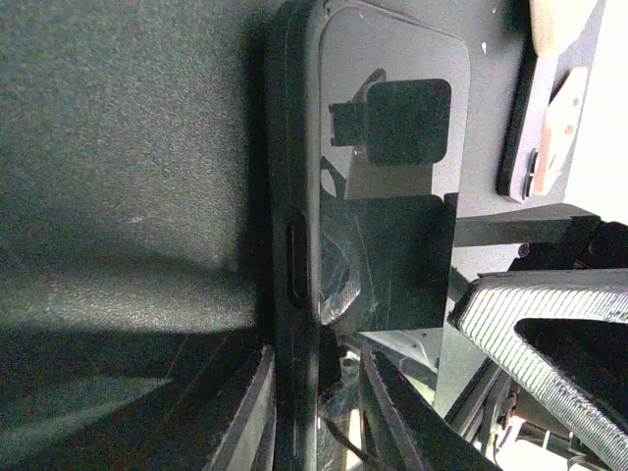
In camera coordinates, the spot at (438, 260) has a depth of eleven centimetres.
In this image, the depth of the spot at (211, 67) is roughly seven centimetres.
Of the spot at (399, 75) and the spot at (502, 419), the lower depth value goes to the spot at (399, 75).
